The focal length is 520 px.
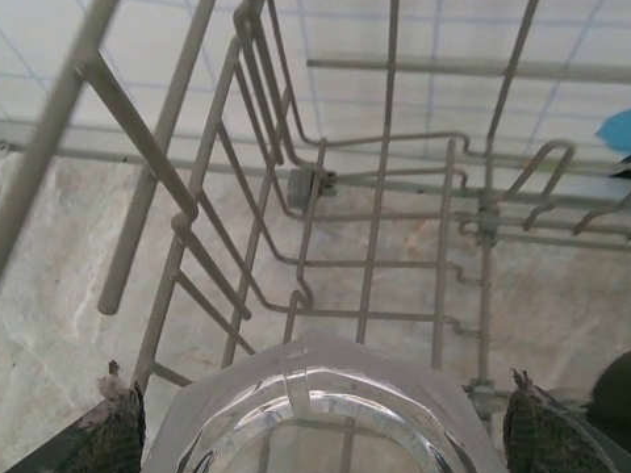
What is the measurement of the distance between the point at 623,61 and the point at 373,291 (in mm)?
190

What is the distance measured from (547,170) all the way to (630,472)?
1.012ft

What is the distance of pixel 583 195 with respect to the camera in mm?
333

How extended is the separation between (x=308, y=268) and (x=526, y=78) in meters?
0.174

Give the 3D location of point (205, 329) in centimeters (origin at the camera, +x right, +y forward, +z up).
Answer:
(-6.9, 32.6, -5.9)

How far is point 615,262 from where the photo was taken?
1.032 feet

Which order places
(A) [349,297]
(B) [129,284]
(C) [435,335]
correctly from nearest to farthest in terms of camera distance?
1. (C) [435,335]
2. (A) [349,297]
3. (B) [129,284]

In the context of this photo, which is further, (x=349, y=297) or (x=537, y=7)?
(x=349, y=297)

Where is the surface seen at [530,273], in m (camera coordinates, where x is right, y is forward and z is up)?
(0.133, 0.317, -0.023)

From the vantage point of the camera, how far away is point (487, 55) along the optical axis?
28.9cm

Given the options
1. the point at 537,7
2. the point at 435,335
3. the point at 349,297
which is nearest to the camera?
the point at 537,7

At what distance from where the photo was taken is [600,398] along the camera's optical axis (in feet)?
0.755

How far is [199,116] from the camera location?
0.397 meters

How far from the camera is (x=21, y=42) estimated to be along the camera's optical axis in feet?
1.178

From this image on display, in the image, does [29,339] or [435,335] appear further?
[29,339]

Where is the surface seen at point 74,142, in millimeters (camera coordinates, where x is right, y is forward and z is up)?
(-195, 415, 76)

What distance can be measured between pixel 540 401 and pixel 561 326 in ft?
0.810

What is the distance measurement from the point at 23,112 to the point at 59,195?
10.6 cm

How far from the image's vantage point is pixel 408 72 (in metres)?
0.311

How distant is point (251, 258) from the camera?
322mm

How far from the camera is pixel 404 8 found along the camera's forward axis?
0.899 feet

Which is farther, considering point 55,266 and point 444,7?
point 55,266

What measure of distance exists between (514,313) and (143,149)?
255mm
